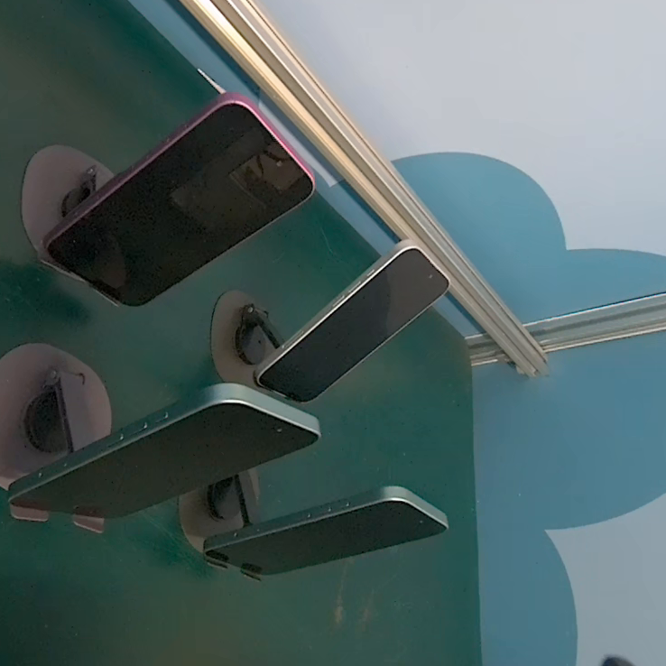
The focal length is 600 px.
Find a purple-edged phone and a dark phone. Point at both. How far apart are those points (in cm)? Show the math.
Purple-edged phone: pixel (216, 185), depth ≈ 30.9 cm
Dark phone: pixel (390, 516), depth ≈ 34.0 cm
Offset across the image ≈ 19.0 cm
Depth offset = 34.0 - 30.9 = 3.1 cm
Distance = √(offset across the image² + depth offset²) = √(19.0² + 3.1²) = 19.3 cm
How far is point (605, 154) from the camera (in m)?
0.58
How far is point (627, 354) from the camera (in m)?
0.81
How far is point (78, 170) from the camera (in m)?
0.39
